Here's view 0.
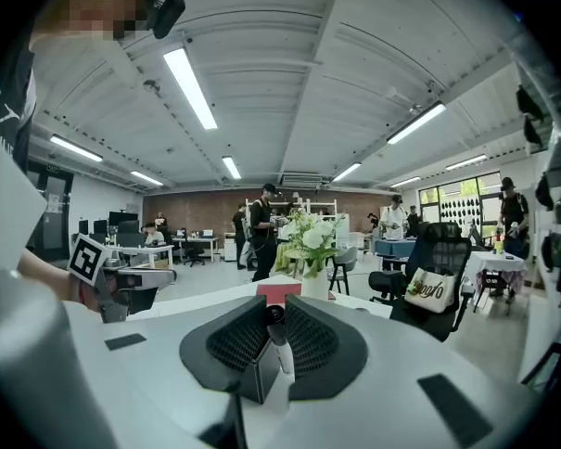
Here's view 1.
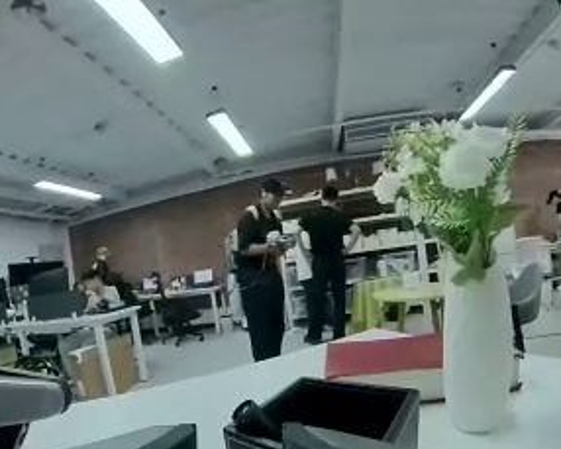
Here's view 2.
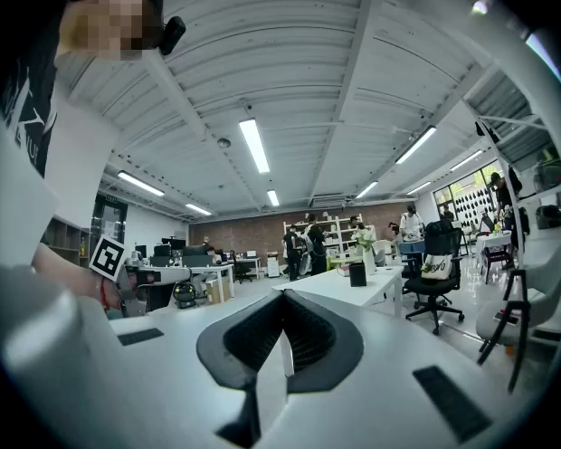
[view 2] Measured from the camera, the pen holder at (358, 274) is 0.66 m away.
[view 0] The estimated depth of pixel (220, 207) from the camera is 4.46 m.
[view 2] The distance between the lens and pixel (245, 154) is 2.52 m.
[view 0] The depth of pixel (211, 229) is 4.41 m.
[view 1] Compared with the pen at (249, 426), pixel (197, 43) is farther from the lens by 2.21 m.
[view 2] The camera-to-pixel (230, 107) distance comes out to 1.47 m.
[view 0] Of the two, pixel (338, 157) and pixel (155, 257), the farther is pixel (338, 157).
